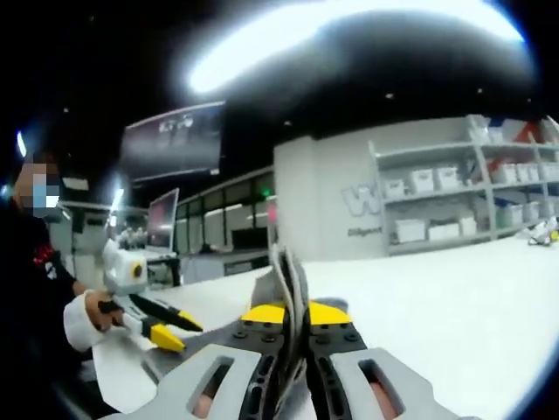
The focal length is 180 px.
the surface at [389, 162] range from camera	2.11 metres.
camera range to the surface at [368, 315]	0.31 metres.
farthest of the surface at [229, 307] and the surface at [248, 204]	The surface at [248, 204].
the surface at [381, 156] depth from viewpoint	1.94 metres.
camera range to the surface at [233, 103]	2.27 metres.
the surface at [431, 288] depth (from camera)	0.35 metres.
